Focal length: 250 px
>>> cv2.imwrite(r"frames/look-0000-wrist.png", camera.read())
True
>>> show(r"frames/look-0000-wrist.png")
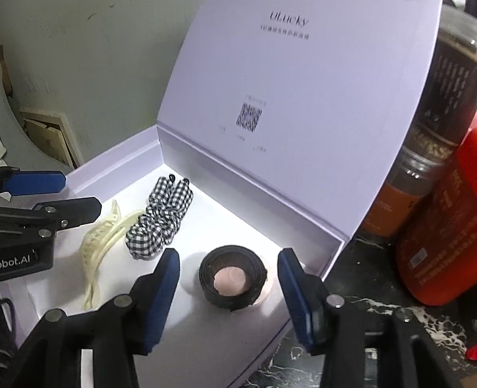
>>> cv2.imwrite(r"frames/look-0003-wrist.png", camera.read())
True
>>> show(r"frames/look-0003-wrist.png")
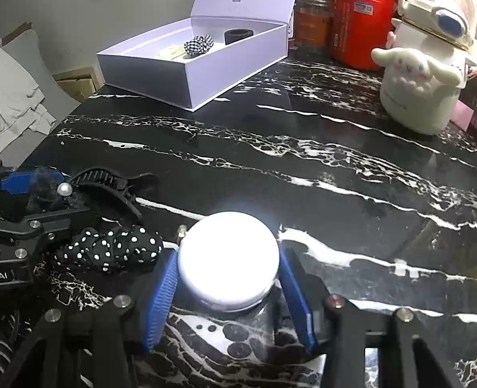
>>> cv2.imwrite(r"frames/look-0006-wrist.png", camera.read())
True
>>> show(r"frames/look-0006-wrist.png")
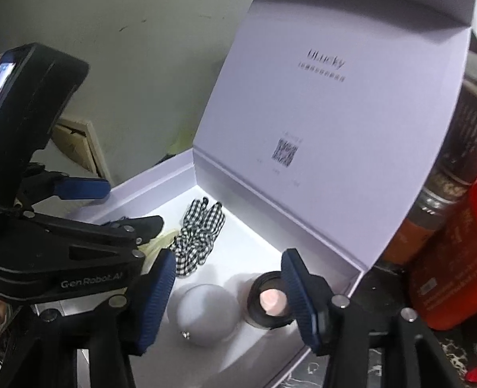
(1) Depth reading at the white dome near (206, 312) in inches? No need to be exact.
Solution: 6 inches.
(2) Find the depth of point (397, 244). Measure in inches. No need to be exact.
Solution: The depth is 8 inches.
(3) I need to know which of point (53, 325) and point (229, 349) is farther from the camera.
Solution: Point (229, 349) is more distant.
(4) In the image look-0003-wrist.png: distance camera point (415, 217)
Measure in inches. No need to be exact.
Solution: 6 inches or so.
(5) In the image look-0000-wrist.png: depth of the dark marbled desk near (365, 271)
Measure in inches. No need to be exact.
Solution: The dark marbled desk near (365, 271) sits about 8 inches away.
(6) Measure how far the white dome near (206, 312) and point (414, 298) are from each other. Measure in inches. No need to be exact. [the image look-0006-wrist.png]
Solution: 8 inches or so.
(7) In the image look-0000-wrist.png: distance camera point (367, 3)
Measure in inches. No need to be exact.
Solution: Depth: 5 inches.
